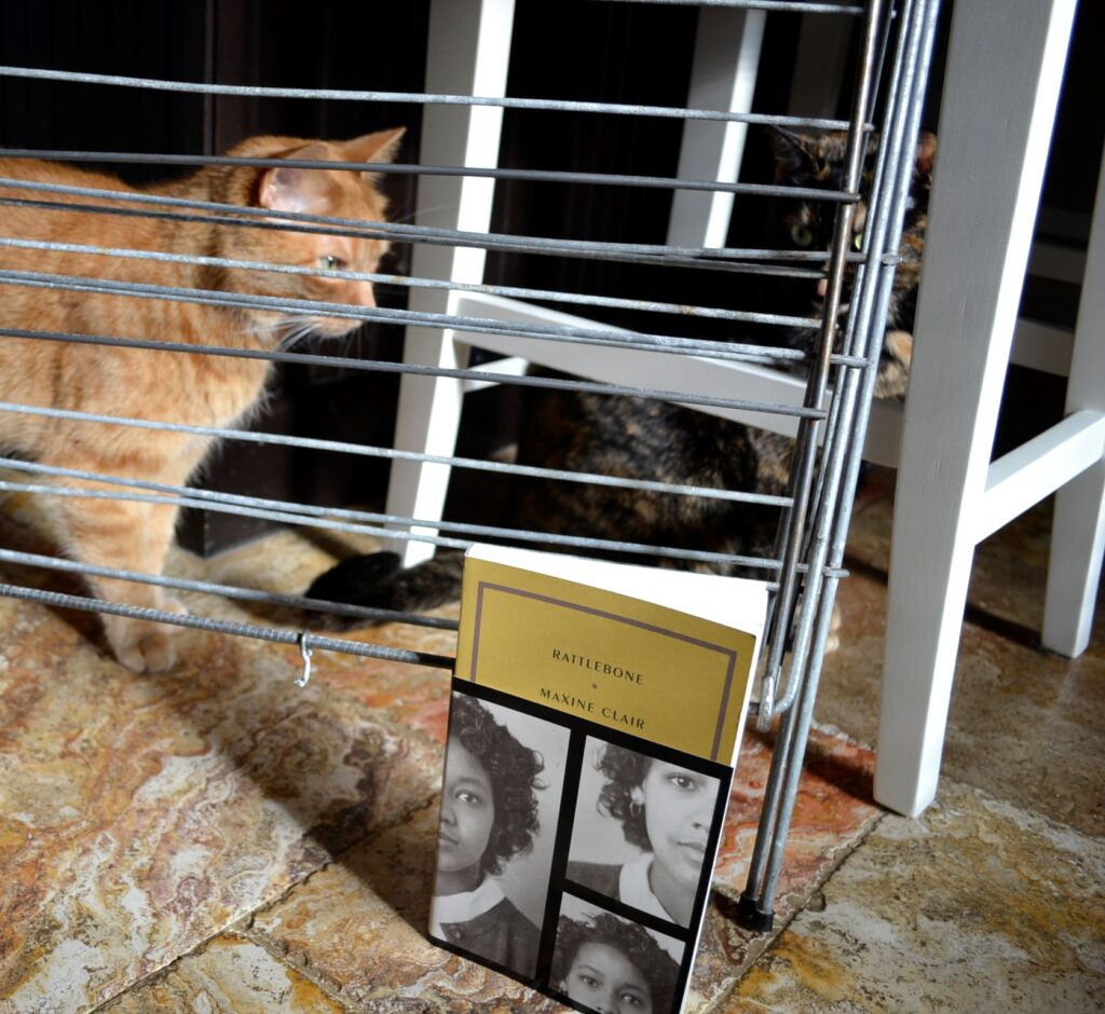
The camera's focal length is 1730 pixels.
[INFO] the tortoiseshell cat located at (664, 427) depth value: 113.2 cm
